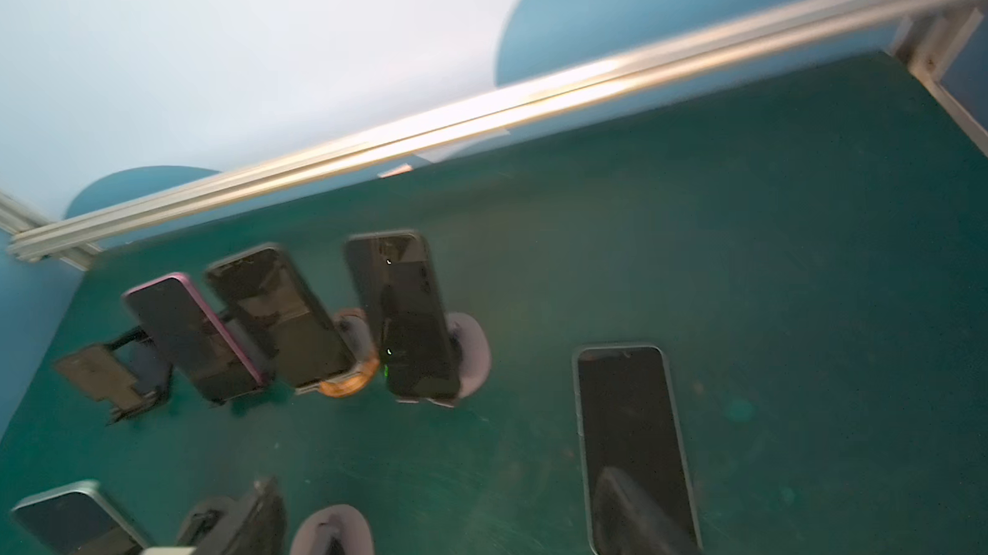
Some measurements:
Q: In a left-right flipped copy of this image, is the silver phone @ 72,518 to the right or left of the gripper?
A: Right.
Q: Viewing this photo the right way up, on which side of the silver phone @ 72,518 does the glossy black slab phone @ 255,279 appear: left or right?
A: Right.
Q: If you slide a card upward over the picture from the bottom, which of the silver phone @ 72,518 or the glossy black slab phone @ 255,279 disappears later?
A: The glossy black slab phone.
